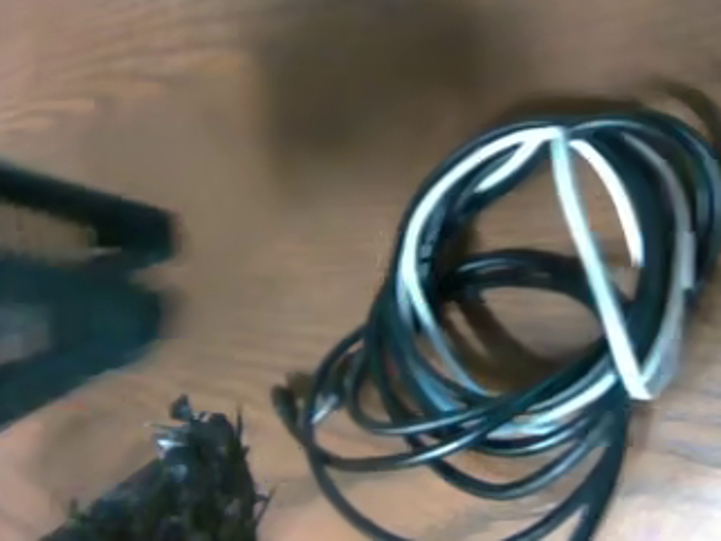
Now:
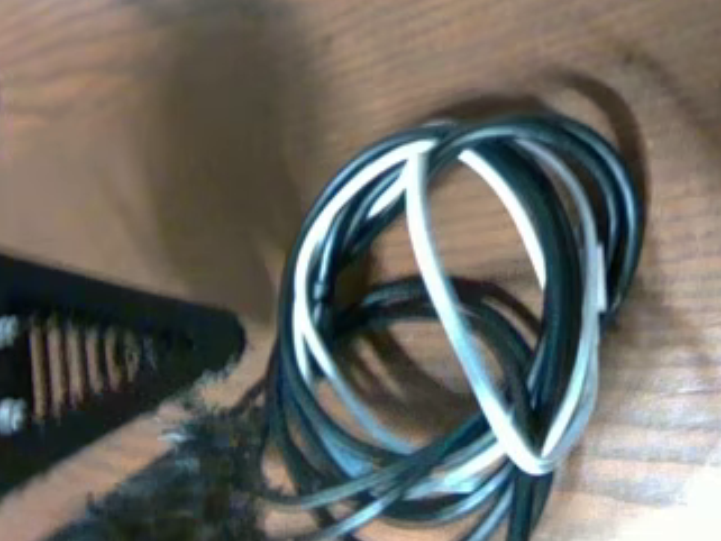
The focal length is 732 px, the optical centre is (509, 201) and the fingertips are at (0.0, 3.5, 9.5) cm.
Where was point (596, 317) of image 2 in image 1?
[682, 293]
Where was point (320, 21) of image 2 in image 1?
[444, 20]
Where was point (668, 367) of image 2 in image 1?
out of view
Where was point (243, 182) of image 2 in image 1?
[356, 156]
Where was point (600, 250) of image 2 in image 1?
[691, 235]
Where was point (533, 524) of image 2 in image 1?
[623, 452]
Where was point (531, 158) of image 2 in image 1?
[637, 150]
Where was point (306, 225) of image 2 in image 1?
[420, 194]
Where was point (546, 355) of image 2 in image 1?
[637, 320]
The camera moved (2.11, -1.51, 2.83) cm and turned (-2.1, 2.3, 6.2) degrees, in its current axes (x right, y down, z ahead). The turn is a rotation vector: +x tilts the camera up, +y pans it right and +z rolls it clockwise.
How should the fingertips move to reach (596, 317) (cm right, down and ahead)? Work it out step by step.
Match in image 1: (682, 293)
Lens distortion: small
Without the rotation = (682, 293) rotated by (2.1, -2.3, -6.2) degrees = (658, 248)
Parallax in y = 248 - 317 = -69 px
Pixels from centre = 248 - 201 = 47 px
Depth = (focal length * move down - pixels from centre * move ahead) / parallax = (732 * (-1.51) - 47 * 2.83) / (-69) = (-1105.32 - 133.01) / (-69) = -1238.33 / (-69) = 17.9 cm
Right of the camera = (x - centre x) * depth / focal length = (596 - 509) * 17.9 / 732 = 2.1 cm
Down from the camera = (y - centre y) * depth / focal length = (317 - 201) * 17.9 / 732 = 2.8 cm
From the fingertips = (right, down, depth) - fingertips = (2.1, 2.8, 17.9) - (0.0, 3.5, 9.5) = (2.1, -0.7, 8.4) cm
Between the fingers? no
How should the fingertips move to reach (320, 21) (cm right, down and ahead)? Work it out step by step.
Match in image 1: (444, 20)
Lens distortion: small
Without the rotation = (444, 20) rotated by (2.1, -2.3, -6.2) degrees = (393, 0)
Parallax in x = 393 - 320 = 73 px
Pixels from centre = 393 - 509 = -116 px
Depth = (focal length * move right - pixels from centre * move ahead) / parallax = (732 * 2.11 - (-116) * 2.83) / 73 = (1544.52 - (-328.28)) / 73 = 1872.8 / 73 = 25.7 cm
Right of the camera = (x - centre x) * depth / focal length = (320 - 509) * 25.7 / 732 = -6.6 cm
Down from the camera = (y - centre y) * depth / focal length = (21 - 201) * 25.7 / 732 = -6.3 cm
From the fingertips = (right, down, depth) - fingertips = (-6.6, -6.3, 25.7) - (0.0, 3.5, 9.5) = (-6.6, -9.8, 16.2) cm
Between the fingers? no
